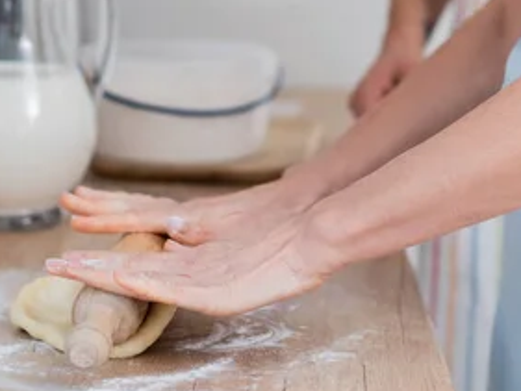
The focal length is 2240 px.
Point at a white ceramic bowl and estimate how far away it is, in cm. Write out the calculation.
Pixel: (188, 102)
Endpoints: (99, 119), (280, 84)
Span in pixels = √((280 − 99)² + (119 − 84)²) = 184 px
True span ≈ 17.4 cm
Depth = focal length × true span / span in pixels = 2240 × 17.4 / 184 = 211.8 cm
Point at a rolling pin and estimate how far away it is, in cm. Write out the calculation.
Pixel: (108, 312)
Endpoints: (78, 365), (151, 234)
Span in pixels = √((151 − 78)² + (365 − 234)²) = 150 px
True span ≈ 10.0 cm
Depth = focal length × true span / span in pixels = 2240 × 10.0 / 150 = 149.3 cm
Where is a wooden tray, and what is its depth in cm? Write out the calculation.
Pixel: (236, 171)
Endpoints: (95, 173), (321, 141)
Span in pixels = √((321 − 95)² + (173 − 141)²) = 228 px
True span ≈ 22.0 cm
Depth = focal length × true span / span in pixels = 2240 × 22.0 / 228 = 216.1 cm
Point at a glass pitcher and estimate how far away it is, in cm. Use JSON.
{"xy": [21, 95], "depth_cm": 183.5}
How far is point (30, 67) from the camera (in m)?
1.862
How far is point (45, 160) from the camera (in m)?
1.846
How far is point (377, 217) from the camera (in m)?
1.489
